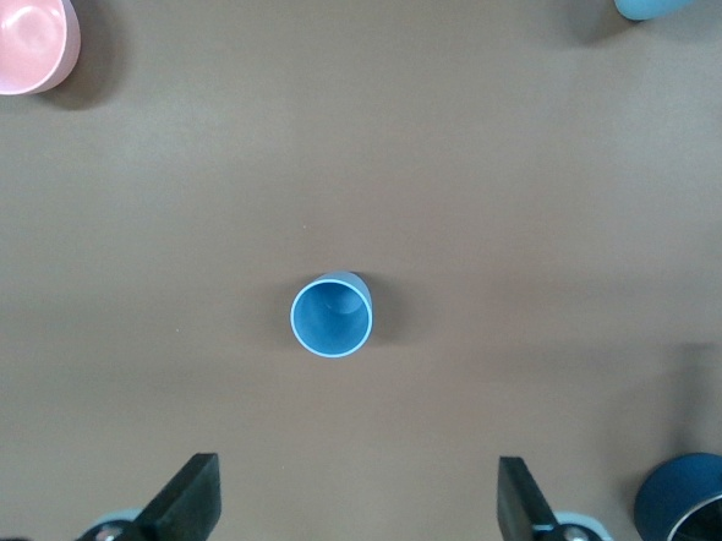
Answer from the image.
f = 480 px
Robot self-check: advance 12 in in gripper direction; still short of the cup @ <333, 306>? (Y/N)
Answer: Y
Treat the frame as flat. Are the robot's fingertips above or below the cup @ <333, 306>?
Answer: below
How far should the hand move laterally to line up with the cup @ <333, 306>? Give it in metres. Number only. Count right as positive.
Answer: -0.057
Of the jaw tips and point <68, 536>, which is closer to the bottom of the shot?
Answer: point <68, 536>
